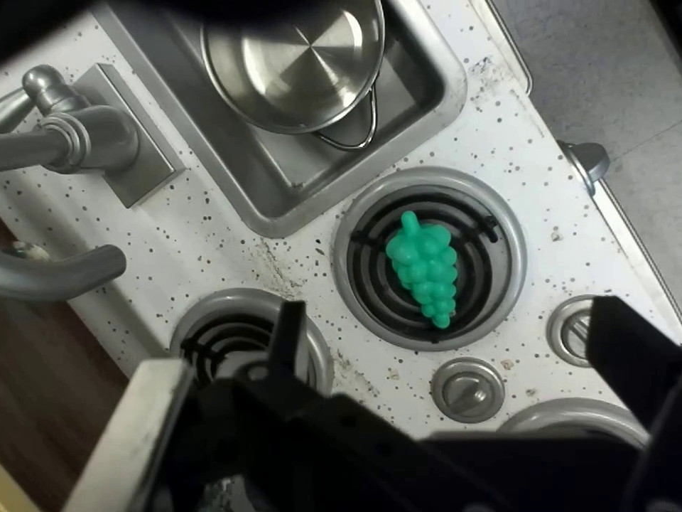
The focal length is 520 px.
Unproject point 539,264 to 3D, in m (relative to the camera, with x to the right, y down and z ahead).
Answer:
(0.141, 0.006, 0.365)

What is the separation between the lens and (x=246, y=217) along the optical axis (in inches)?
15.88

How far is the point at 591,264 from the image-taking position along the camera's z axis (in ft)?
1.172

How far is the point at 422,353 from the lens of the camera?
1.330 feet

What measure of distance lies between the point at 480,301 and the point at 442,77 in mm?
155

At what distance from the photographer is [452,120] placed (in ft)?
1.155

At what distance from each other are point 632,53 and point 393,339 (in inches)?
28.84

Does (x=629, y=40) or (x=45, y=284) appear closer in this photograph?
(x=45, y=284)

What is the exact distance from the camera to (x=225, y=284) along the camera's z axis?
0.427m

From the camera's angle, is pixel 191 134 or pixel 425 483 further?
pixel 191 134

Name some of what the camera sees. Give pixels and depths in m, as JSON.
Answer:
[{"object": "pot", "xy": [292, 68], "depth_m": 0.383}, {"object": "tap", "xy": [107, 141], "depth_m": 0.349}, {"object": "stove", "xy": [549, 199], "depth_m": 0.352}, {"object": "green toy", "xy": [426, 267], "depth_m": 0.329}, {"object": "sink", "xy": [359, 168], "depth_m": 0.373}]

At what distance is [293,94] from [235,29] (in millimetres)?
62

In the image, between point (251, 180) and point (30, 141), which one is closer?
point (30, 141)

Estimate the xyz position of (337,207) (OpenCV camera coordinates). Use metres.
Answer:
(-0.003, -0.036, 0.391)

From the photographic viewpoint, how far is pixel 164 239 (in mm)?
425

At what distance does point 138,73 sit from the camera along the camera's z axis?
15.39 inches

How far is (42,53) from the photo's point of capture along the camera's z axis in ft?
1.323

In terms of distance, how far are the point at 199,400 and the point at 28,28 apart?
1.339ft
